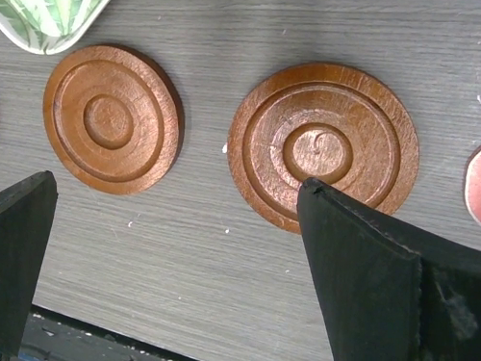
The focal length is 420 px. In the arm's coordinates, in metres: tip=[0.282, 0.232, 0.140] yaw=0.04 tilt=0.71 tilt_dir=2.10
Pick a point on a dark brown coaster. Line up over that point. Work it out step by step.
Dark brown coaster: at (321, 127)
Where the gripper would land: (249, 116)
Error right in the picture ≈ 0.043 m
Error up in the picture ≈ -0.004 m
Picture right, in the arm's axes = (cos(yaw), sin(yaw)) = (cos(0.04), sin(0.04)) = (0.999, 0.040)
Picture up, in the arm's axes = (-sin(yaw), cos(yaw)) = (-0.040, 0.999)
Move = error right × picture right + error up × picture up = 0.043 × (0.999, 0.040) + (-0.004) × (-0.040, 0.999) = (0.043, -0.002) m
Goal = tip + move = (0.282, 0.232) + (0.043, -0.002) = (0.325, 0.230) m
Length of the move = √(0.043² + (-0.002)²) = 0.043 m
Lined up before the move (within 0.02 m)? 0.043 ≥ 0.02, so no
